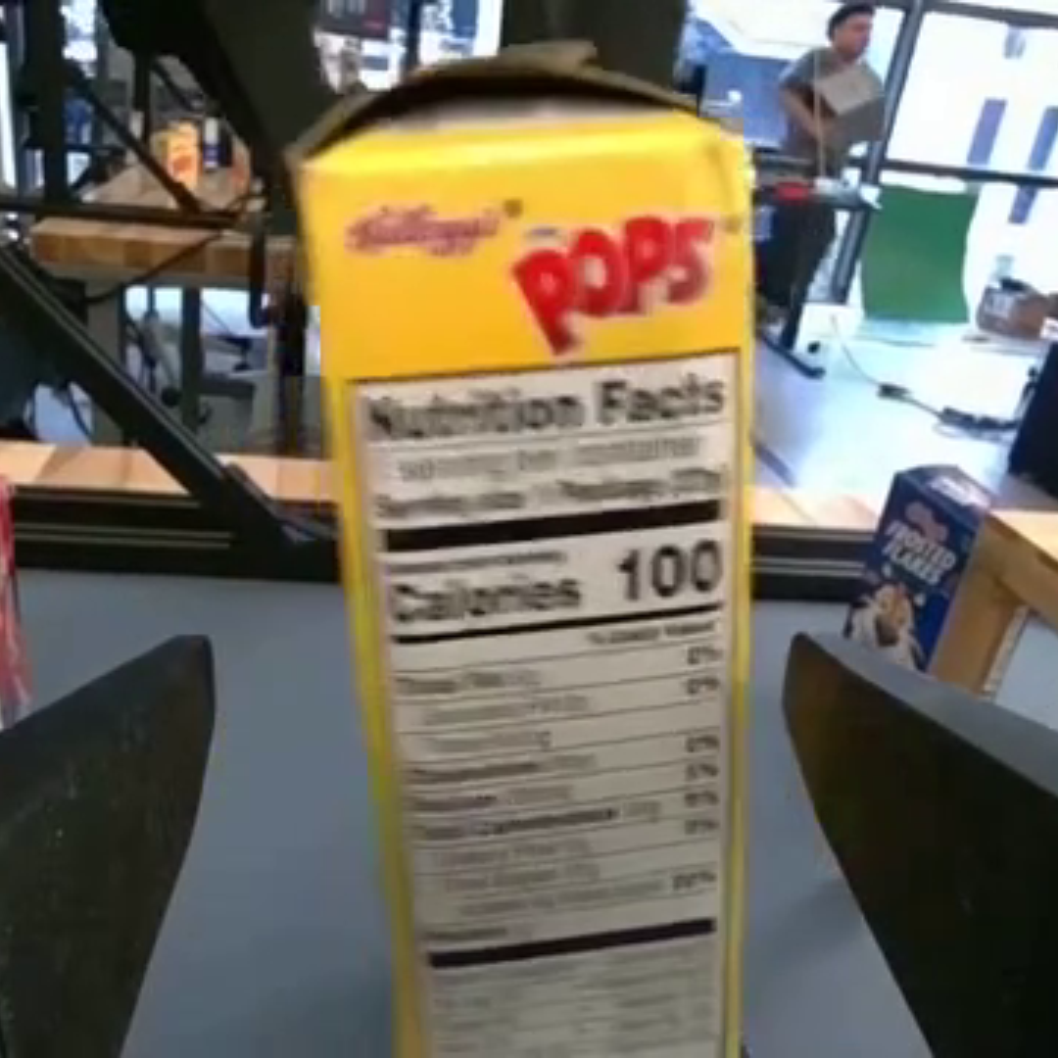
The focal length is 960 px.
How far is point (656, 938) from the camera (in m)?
0.109
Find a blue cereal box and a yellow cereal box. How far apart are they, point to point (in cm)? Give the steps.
Blue cereal box: at (938, 504), depth ≈ 44.9 cm
Yellow cereal box: at (527, 201), depth ≈ 8.5 cm
Gap across the image ≈ 23.4 cm
Depth gap = 44.9 - 8.5 = 36.4 cm
Straight-line distance = sqrt(gap across the image^2 + depth gap^2) = sqrt(23.4^2 + 36.4^2) = 43.3 cm
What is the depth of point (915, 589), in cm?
46.5
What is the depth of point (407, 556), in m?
0.094
